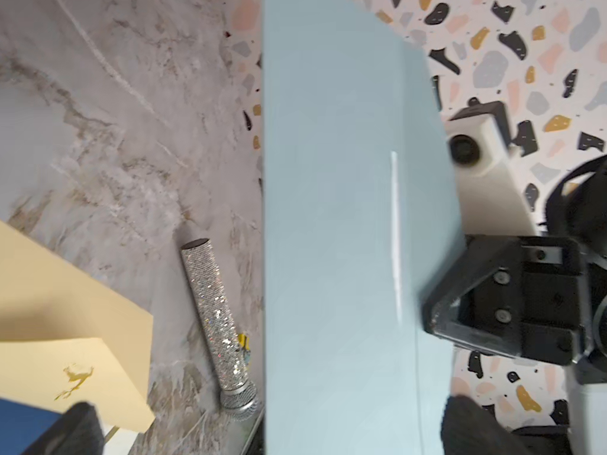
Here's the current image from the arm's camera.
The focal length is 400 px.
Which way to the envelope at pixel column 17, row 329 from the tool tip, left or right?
left
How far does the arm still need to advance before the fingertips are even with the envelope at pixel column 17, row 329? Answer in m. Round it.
0.16
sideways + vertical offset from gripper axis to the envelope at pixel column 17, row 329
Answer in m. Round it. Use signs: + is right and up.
(-0.19, -0.13)
